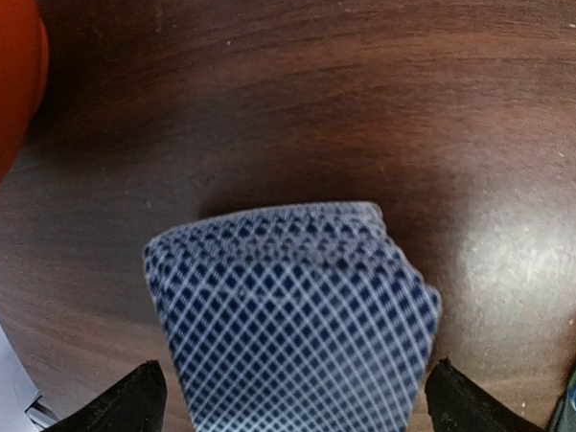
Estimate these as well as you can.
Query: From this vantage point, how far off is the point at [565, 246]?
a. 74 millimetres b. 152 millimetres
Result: a. 74 millimetres
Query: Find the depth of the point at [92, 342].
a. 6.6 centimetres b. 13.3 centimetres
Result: b. 13.3 centimetres
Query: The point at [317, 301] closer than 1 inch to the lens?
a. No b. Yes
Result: a. No
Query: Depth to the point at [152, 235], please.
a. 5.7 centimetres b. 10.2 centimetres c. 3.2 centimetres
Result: b. 10.2 centimetres
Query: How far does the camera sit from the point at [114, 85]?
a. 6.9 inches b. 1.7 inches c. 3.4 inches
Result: c. 3.4 inches
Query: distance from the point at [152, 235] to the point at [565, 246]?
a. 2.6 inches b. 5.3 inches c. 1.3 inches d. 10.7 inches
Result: b. 5.3 inches
